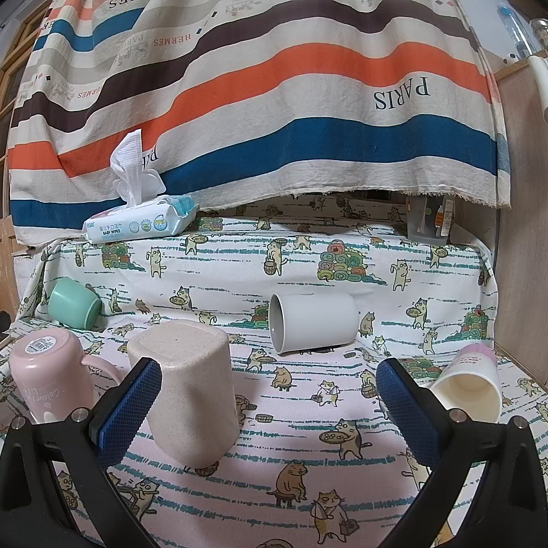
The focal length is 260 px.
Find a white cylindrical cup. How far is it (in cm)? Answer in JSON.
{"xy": [314, 323], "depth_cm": 32.4}
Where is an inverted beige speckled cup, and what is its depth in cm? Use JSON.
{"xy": [189, 387], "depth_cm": 14.9}
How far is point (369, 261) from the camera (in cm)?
37.3
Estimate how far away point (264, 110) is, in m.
0.355
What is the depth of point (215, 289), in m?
0.401
